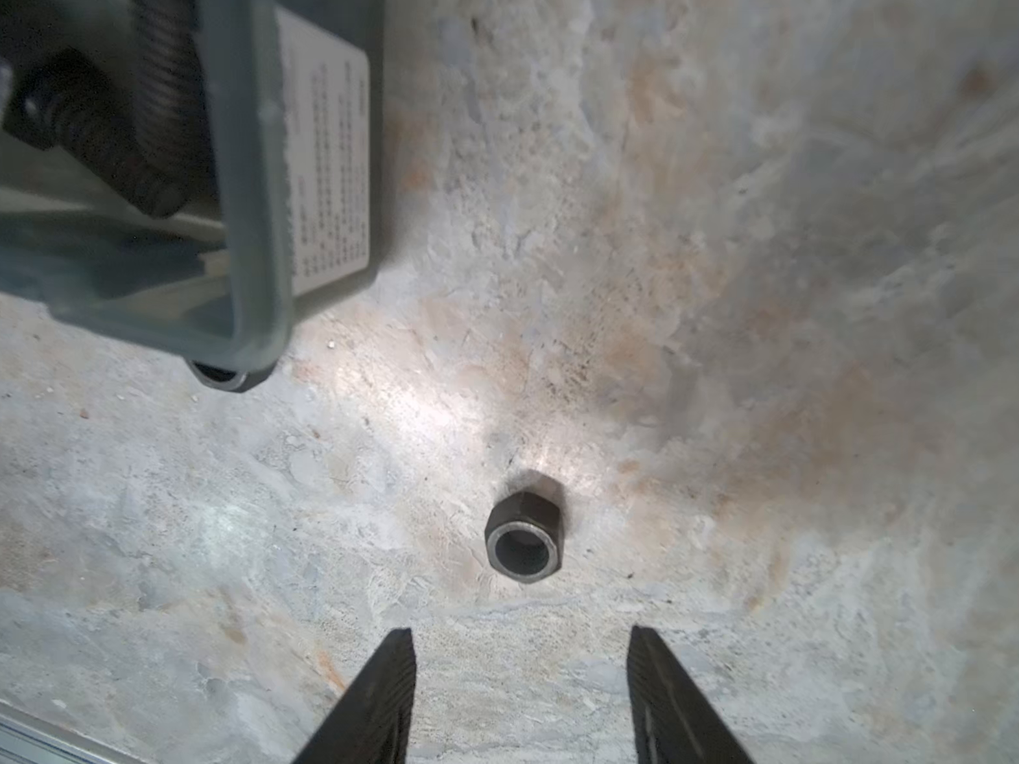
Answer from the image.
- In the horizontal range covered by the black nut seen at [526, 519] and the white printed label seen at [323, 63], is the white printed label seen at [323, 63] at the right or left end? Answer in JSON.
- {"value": "left"}
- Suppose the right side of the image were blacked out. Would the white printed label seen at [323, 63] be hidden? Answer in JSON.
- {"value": "no"}
